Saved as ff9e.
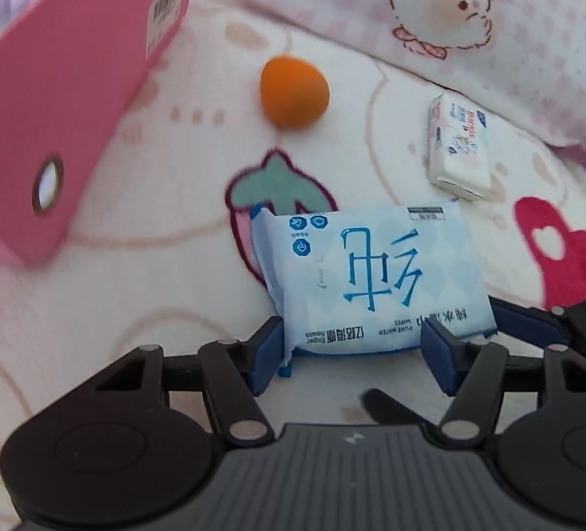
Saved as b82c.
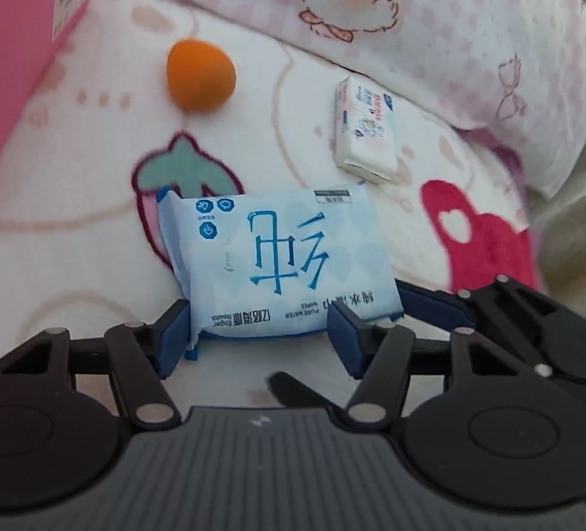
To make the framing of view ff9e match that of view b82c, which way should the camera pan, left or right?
right

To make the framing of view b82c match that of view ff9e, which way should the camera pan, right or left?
left

